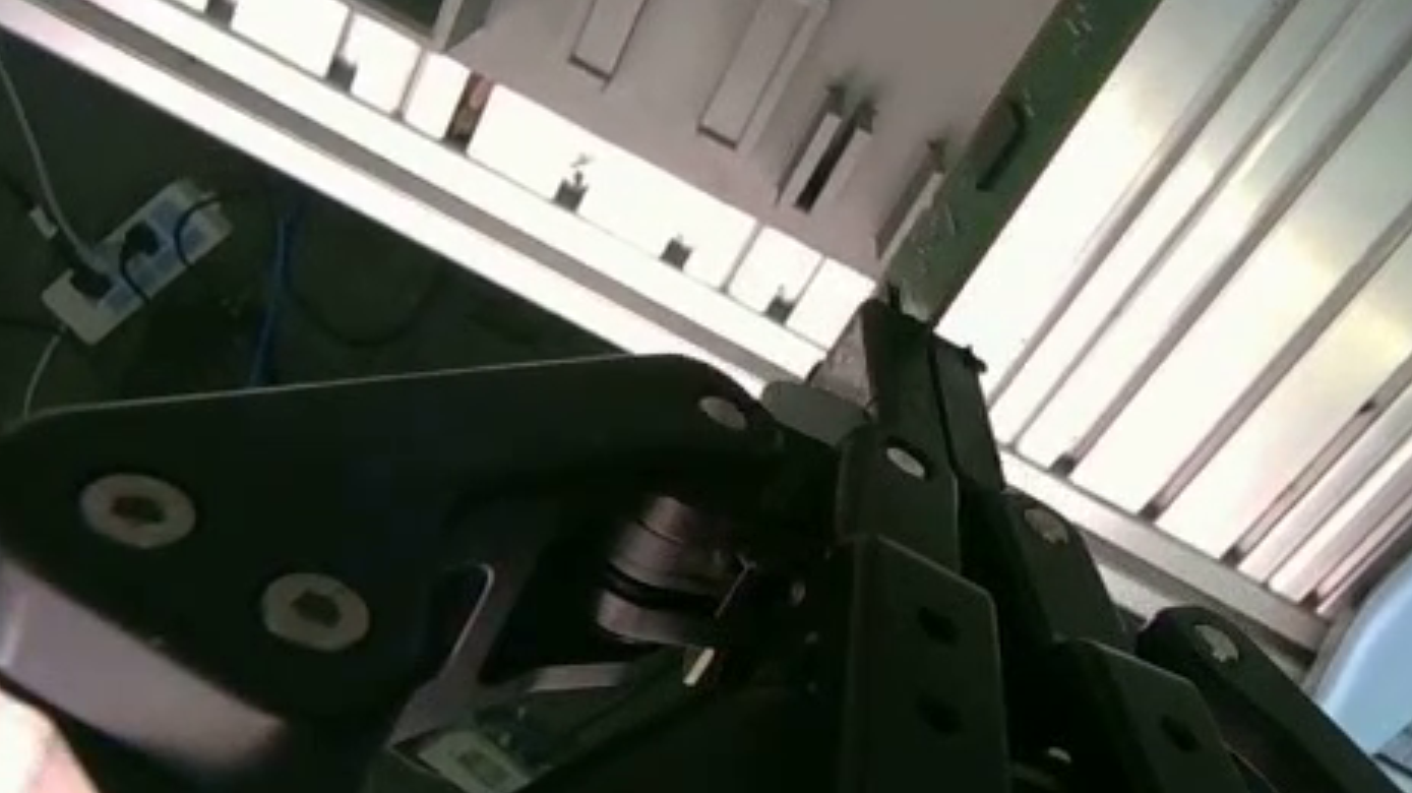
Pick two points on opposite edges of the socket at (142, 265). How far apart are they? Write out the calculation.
Physical size ≈ 7.6 cm
Opposite edges: (113, 230), (161, 288)
Apparent size = √((161 - 113)² + (288 - 230)²) = 75 px
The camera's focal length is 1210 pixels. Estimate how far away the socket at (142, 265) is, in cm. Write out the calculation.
Depth = focal length × physical size / apparent size = 1210 × 7.6 / 75 = 122.6 cm
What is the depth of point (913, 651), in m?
0.091
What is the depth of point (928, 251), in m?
0.173
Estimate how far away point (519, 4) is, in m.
0.361
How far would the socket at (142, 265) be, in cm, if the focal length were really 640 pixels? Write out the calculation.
Depth = focal length × physical size / apparent size = 640 × 7.6 / 75 = 64.9 cm
